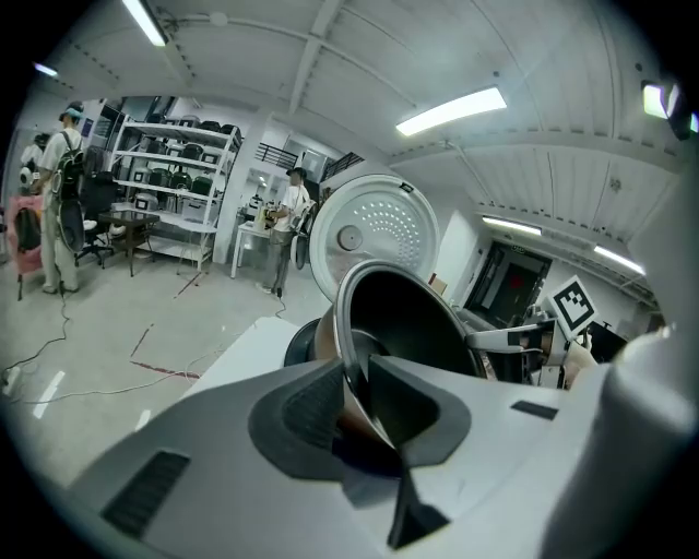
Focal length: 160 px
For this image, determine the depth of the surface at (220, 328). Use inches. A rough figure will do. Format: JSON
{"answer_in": 49}
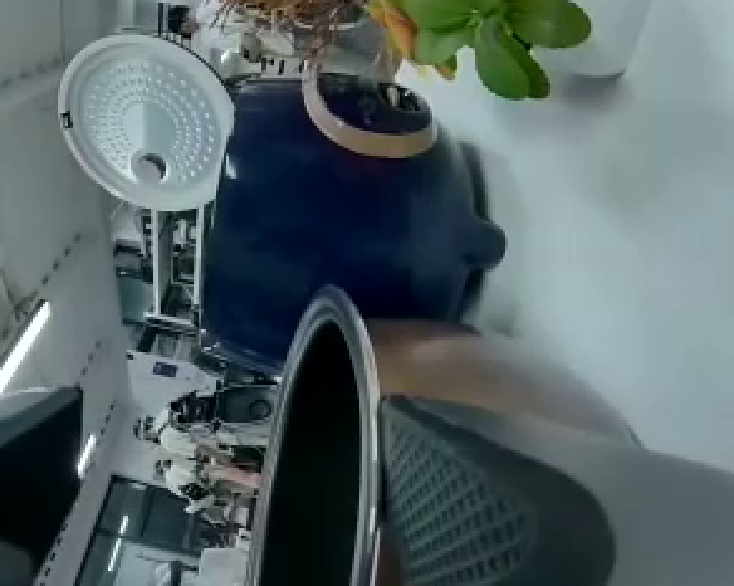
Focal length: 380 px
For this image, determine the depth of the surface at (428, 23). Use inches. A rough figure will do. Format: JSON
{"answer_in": 6}
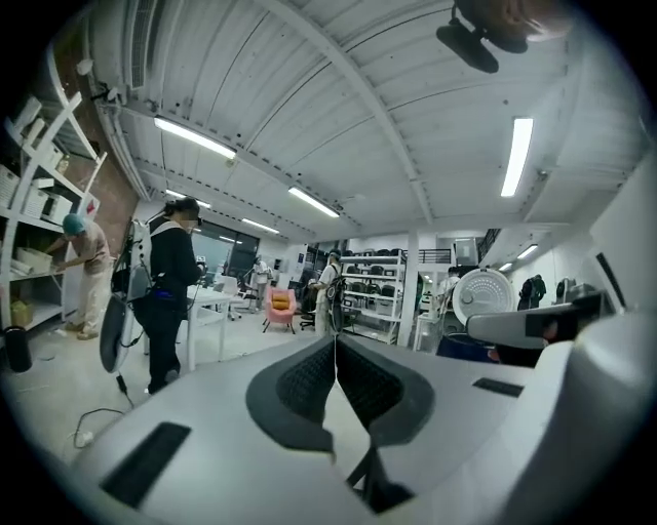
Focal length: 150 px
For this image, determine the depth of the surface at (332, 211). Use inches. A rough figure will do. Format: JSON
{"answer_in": 118}
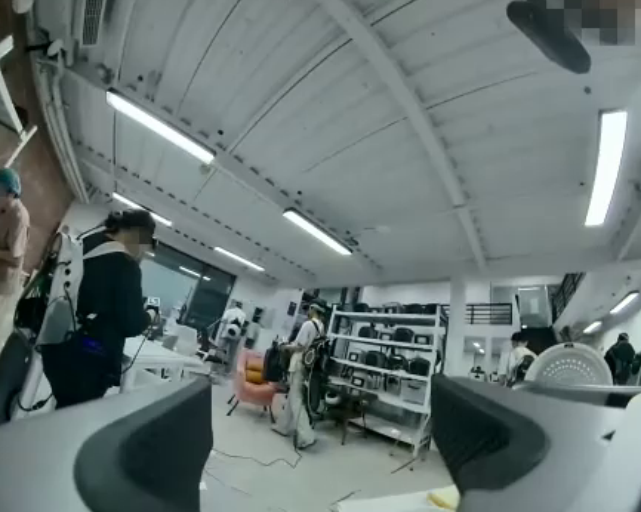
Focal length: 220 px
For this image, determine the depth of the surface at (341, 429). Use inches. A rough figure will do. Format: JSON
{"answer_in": 100}
